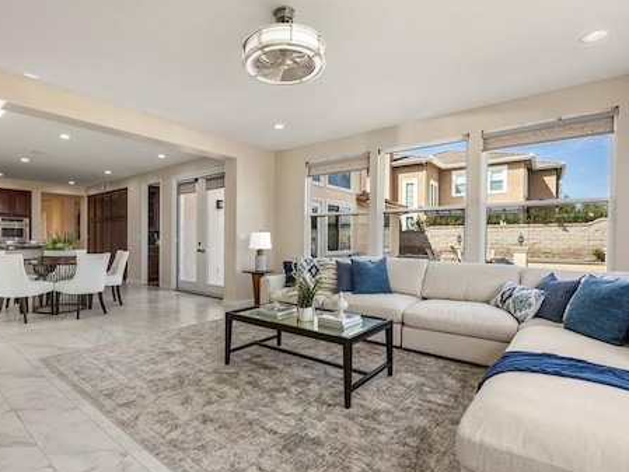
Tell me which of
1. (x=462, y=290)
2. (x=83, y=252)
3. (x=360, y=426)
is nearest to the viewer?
(x=360, y=426)

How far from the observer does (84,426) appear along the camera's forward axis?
1873mm

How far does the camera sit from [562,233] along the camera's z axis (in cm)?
414

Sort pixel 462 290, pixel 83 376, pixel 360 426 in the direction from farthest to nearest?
pixel 462 290 → pixel 83 376 → pixel 360 426

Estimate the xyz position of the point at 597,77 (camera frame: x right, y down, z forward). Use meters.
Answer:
(2.63, -1.49, 3.81)

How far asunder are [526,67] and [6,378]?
201 inches

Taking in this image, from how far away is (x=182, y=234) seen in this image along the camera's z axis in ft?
23.3

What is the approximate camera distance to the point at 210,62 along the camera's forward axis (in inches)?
121

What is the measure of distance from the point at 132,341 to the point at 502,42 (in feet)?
14.1

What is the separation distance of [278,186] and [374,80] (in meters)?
3.03

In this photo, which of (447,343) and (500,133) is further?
(500,133)

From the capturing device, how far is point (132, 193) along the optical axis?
8.14 meters

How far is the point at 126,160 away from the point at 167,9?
5.09m

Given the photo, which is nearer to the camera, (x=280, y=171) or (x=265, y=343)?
(x=265, y=343)

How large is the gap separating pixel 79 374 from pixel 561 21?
14.6 feet

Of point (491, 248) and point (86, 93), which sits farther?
point (491, 248)

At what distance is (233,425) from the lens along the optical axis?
6.63ft

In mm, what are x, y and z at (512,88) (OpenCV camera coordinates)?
(1959, -1486, 3971)

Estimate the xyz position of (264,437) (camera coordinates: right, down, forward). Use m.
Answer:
(-0.30, 1.14, 1.92)

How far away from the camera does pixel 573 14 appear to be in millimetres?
2726

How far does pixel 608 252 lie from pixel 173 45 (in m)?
4.49

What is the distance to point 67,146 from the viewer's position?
18.3 ft

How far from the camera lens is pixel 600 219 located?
396cm
